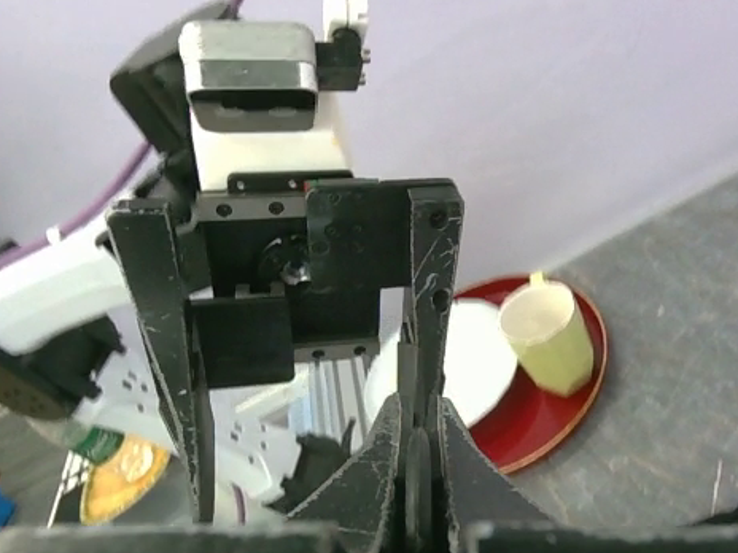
Q: So how long's the yellow cup? A rough figure will do.
A: 129 mm
Q: What width must the gripper clear to close on the yellow cup? A rough figure will do.
A: 75 mm
